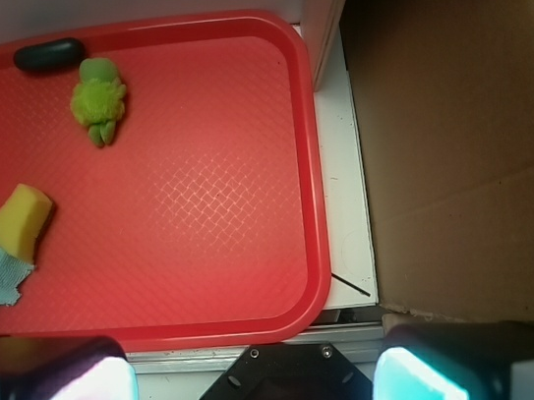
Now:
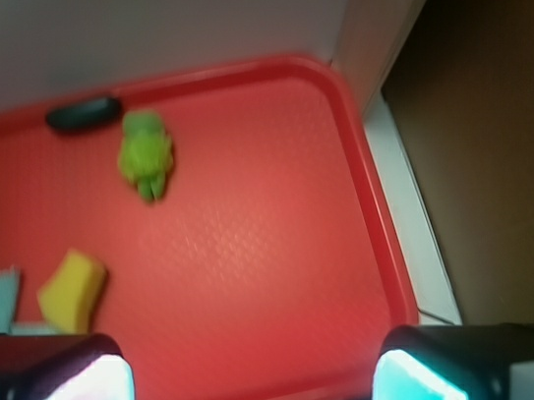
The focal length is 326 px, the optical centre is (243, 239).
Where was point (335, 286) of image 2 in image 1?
[261, 244]
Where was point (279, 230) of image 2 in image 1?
[217, 186]
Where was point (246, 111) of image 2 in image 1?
[202, 66]
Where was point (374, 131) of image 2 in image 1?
[327, 99]
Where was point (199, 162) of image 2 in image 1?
[150, 112]
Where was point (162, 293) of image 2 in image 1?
[103, 231]
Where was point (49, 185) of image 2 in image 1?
[13, 121]
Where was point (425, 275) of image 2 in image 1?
[351, 245]
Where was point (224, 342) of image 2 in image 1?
[152, 281]
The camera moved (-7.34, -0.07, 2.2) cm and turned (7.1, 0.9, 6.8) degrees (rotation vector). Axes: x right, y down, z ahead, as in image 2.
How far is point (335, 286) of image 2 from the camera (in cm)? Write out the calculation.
Same point in image 1: (261, 244)
Lens distortion: small
Corrected for the turn = (261, 244) rotated by (-7.1, -0.9, -6.8) degrees = (259, 283)
Disparity in x = 259 − 335 = -76 px
Pixels from centre = 259 − 243 = 16 px
Depth = (focal length × move right − pixels from centre × move ahead) / disparity = (326 × (-7.34) − 16 × 2.2) / (-76) = (-2392.84 − 35.2) / (-76) = -2428.04 / (-76) = 31.9 cm
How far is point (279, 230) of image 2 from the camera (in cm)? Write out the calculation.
Same point in image 1: (217, 186)
Lens distortion: small
Corrected for the turn = (217, 186) rotated by (-7.1, -0.9, -6.8) degrees = (209, 230)
Disparity in x = 209 − 279 = -70 px
Pixels from centre = 209 − 243 = -34 px
Depth = (focal length × move right − pixels from centre × move ahead) / disparity = (326 × (-7.34) − (-34) × 2.2) / (-70) = (-2392.84 − (-74.8)) / (-70) = -2318.04 / (-70) = 33.1 cm
